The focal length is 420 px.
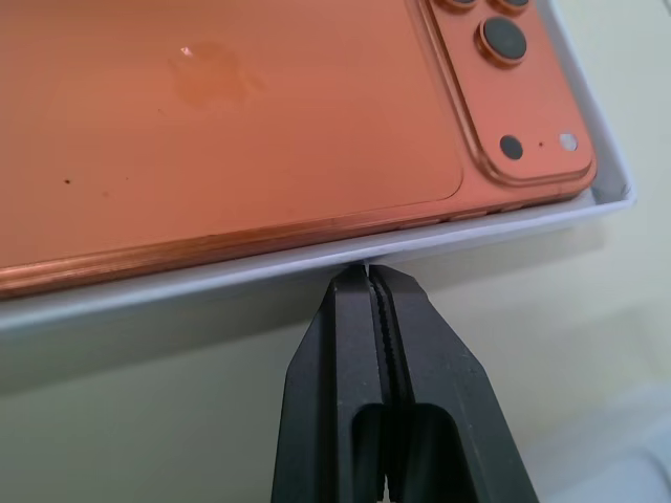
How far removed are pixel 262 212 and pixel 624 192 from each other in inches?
4.38

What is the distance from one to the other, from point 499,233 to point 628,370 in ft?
0.204

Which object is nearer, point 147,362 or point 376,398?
point 376,398

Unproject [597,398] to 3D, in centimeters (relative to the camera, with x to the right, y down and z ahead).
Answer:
(7.6, 4.2, 11.7)

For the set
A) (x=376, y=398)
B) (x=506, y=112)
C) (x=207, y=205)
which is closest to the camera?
(x=376, y=398)

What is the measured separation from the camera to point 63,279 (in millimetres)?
72

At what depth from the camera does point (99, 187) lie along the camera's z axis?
0.078m

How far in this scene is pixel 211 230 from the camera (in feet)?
0.264

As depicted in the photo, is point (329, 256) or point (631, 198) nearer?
point (329, 256)

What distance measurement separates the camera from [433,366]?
6.3 centimetres

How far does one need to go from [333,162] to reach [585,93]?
3.70 inches

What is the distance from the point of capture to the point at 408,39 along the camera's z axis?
108mm

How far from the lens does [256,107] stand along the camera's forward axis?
0.297ft

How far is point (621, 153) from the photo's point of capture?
0.424 feet

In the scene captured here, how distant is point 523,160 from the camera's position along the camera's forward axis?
108mm

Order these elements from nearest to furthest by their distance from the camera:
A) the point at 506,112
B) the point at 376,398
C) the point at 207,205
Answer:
the point at 376,398, the point at 207,205, the point at 506,112

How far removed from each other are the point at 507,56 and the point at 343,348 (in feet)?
0.319

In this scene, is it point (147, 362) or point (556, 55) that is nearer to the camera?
point (147, 362)

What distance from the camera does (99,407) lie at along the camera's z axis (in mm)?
83

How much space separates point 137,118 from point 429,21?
80 mm

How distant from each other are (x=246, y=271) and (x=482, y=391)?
0.154ft

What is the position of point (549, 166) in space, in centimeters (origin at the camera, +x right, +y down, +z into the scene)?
(5.9, -2.3, 11.0)

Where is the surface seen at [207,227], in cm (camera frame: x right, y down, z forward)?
(-2.4, -0.5, 8.0)
